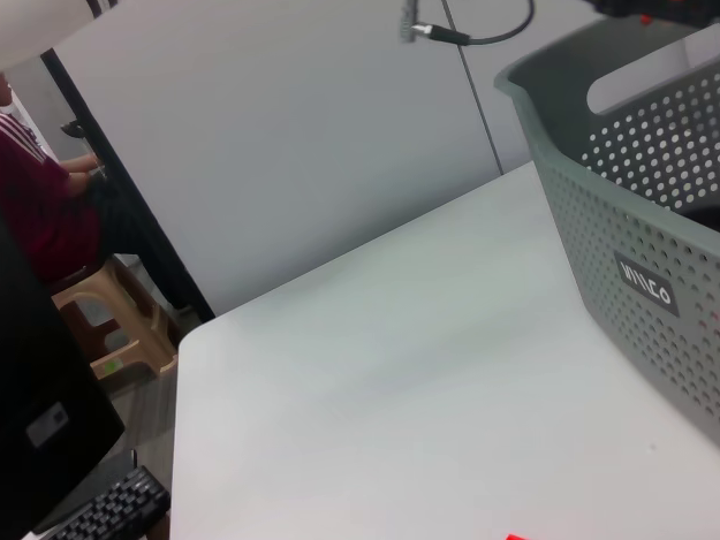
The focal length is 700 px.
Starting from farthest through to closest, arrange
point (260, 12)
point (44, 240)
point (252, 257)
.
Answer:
point (44, 240)
point (252, 257)
point (260, 12)

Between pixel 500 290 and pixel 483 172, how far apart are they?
10.19 inches

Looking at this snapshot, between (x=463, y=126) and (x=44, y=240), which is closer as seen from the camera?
(x=463, y=126)

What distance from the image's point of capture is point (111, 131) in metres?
0.751

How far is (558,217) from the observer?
45.9 cm

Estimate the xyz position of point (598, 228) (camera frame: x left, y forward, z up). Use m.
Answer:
(-0.131, 0.384, 0.023)

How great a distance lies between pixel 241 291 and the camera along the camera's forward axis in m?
0.847

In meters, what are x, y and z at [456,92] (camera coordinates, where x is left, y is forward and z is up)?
(-0.107, 0.778, 0.197)

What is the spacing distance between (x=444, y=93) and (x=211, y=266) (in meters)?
0.334

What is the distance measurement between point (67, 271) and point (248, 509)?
6.383 ft

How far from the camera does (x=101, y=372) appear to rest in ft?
7.264

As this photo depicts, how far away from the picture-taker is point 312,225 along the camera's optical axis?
2.697 feet

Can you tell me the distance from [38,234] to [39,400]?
154.9 centimetres

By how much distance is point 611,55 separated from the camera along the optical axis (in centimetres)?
48.3

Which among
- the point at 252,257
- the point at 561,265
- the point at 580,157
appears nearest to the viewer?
the point at 580,157

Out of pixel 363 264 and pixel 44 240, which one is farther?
pixel 44 240

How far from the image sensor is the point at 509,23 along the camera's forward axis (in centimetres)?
75.3

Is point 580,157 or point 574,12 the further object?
point 574,12

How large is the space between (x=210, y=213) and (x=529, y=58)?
0.446m

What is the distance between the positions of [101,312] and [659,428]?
232.4 cm

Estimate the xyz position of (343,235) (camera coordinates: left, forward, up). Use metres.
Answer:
(0.019, 0.833, 0.041)

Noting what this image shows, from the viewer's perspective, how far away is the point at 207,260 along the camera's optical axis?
2.707 feet

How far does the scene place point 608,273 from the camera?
15.96 inches
